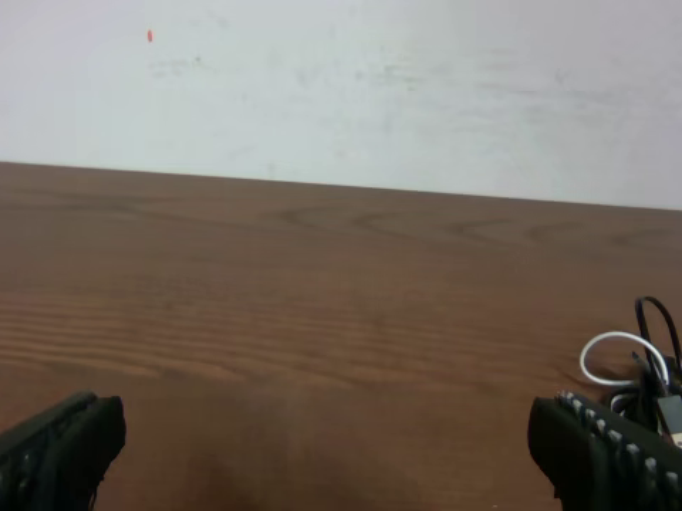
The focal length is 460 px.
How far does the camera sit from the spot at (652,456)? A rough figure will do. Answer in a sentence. It's 67 mm away.
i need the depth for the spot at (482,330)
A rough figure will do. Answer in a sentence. It's 387 mm away.
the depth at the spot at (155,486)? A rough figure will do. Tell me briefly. About 247 mm.
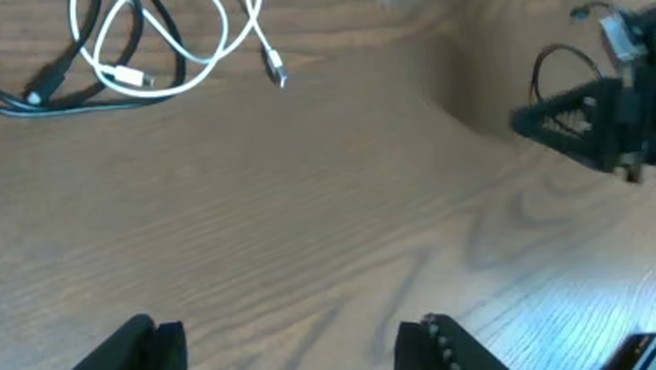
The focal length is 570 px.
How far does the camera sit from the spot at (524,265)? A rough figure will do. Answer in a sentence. It's 574 mm away.
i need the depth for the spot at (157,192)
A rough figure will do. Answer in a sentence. It's 355 mm away.
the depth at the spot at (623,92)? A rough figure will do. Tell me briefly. About 430 mm.
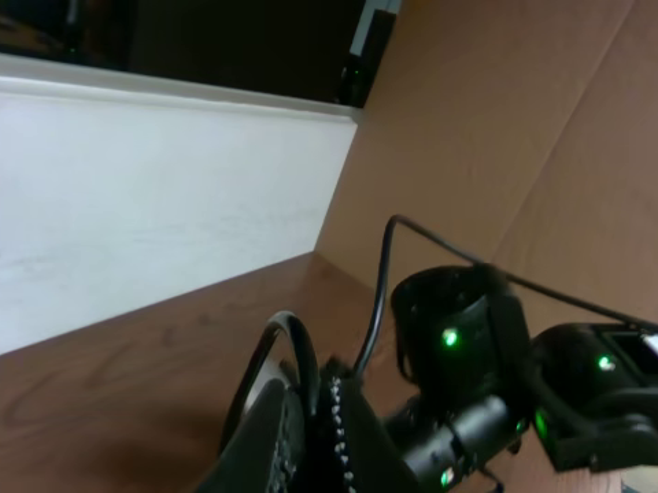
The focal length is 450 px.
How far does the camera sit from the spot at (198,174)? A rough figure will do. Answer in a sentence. It's 714 mm away.
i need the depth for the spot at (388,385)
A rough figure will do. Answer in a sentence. It's 820 mm away.
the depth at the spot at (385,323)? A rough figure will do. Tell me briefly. About 1010 mm.
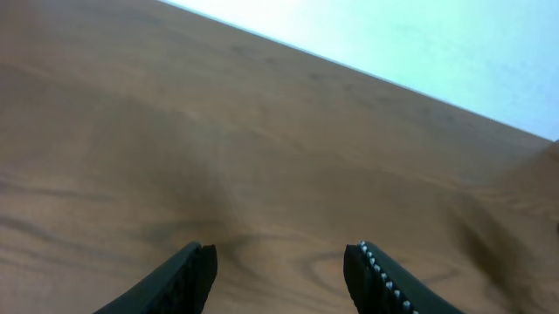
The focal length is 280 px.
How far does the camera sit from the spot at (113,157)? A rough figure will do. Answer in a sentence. It's 405 mm away.
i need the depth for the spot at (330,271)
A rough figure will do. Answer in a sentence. It's 408 mm away.
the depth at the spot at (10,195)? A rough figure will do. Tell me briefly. About 334 mm.
